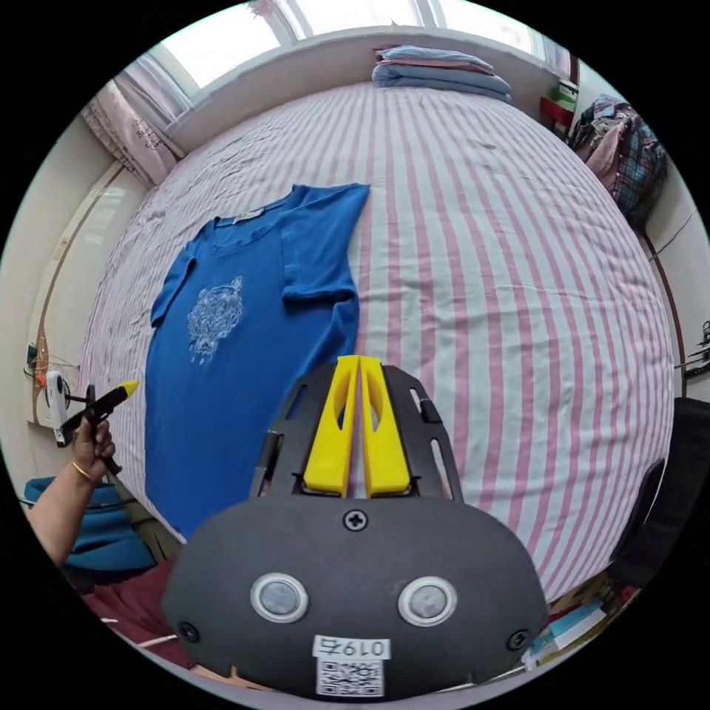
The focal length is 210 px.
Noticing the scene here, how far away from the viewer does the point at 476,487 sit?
0.623ft

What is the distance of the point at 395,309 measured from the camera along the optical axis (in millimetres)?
254

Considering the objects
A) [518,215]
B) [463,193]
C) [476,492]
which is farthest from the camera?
[463,193]

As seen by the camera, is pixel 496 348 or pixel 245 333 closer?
pixel 496 348

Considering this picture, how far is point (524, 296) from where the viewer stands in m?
0.210

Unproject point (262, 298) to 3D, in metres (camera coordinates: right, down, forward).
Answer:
(-0.153, -0.098, 0.303)

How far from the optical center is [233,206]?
1.303 feet

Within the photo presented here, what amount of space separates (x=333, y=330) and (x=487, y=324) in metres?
0.191

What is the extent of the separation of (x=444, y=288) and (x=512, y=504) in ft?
0.931

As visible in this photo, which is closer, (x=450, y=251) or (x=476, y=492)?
(x=476, y=492)

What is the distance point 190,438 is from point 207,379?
0.123m

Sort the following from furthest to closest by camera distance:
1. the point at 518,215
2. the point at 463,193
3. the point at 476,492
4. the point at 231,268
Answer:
the point at 231,268, the point at 463,193, the point at 518,215, the point at 476,492

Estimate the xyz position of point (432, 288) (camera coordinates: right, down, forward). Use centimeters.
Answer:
(9.6, -9.1, 24.6)

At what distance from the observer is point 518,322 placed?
20.8 cm

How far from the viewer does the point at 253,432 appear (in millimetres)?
264

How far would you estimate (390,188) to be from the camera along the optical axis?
29.7 centimetres

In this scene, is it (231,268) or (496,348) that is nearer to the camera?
(496,348)

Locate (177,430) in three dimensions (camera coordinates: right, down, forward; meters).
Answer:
(-0.356, 0.139, 0.303)

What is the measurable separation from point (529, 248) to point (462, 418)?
0.272 meters

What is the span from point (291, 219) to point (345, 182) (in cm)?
13.7

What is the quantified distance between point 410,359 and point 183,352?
422 millimetres

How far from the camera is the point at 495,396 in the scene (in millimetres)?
203

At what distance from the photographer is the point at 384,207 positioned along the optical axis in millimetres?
290
